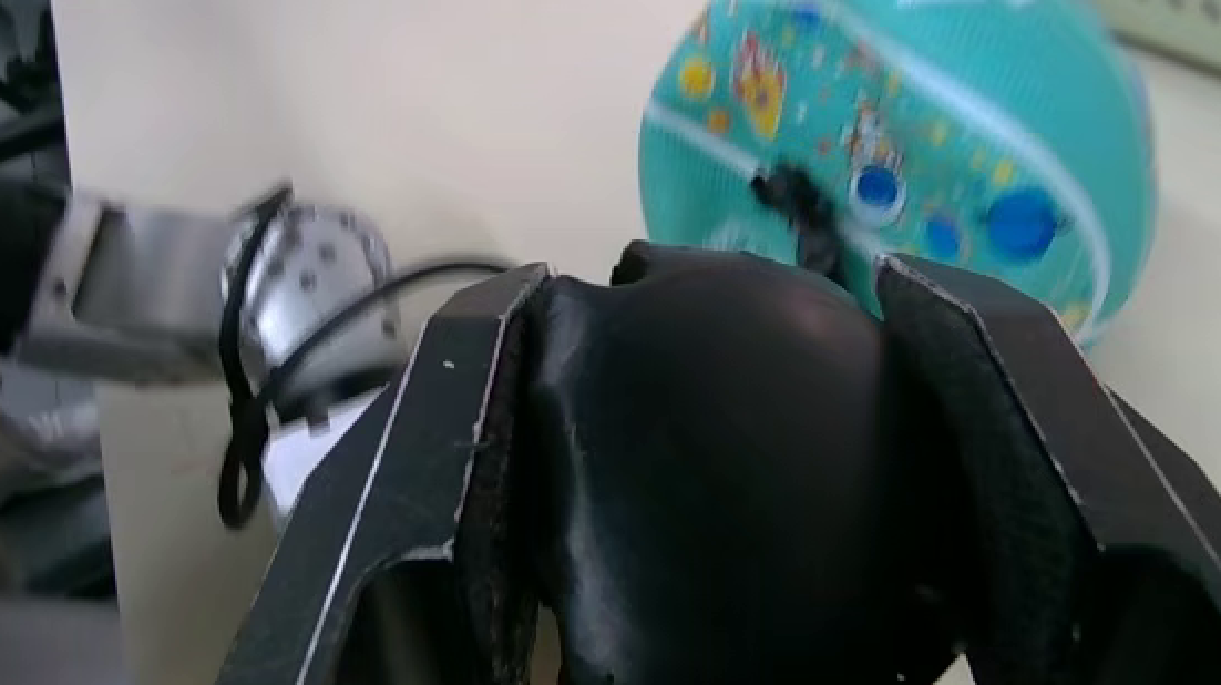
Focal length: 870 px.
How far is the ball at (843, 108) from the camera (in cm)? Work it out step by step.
Real size ≈ 15.5 cm
Edges: (660, 79), (1150, 159)
Size in pixels = sqrt((1150 - 660)^2 + (159 - 79)^2) = 496 px
Distance = focal length * real size / size in pixels = 870 * 15.5 / 496 = 27.2 cm
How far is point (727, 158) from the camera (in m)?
0.301
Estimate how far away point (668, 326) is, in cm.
7.5
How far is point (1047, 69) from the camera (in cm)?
24.1
